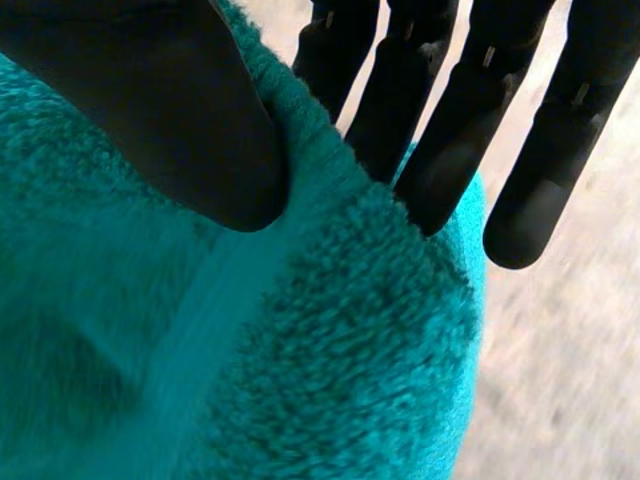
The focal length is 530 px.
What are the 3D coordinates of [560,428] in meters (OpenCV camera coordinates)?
(0.233, 0.183, 0.488)

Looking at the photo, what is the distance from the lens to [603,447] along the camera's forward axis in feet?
1.582

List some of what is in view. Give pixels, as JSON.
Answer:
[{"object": "towel", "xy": [199, 403]}]

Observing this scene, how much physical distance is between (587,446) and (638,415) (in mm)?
64

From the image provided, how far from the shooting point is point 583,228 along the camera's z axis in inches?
22.41

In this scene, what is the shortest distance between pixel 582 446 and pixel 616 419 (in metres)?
0.046

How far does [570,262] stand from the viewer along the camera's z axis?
0.554m

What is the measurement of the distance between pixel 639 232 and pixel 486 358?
0.239 m

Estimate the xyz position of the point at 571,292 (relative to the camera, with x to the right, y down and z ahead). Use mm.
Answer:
(267, 56, 541)

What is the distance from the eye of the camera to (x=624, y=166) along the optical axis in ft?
1.975

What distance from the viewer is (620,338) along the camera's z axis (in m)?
0.523

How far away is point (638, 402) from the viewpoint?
498mm

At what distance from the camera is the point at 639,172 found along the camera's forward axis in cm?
59.9

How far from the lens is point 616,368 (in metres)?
0.511
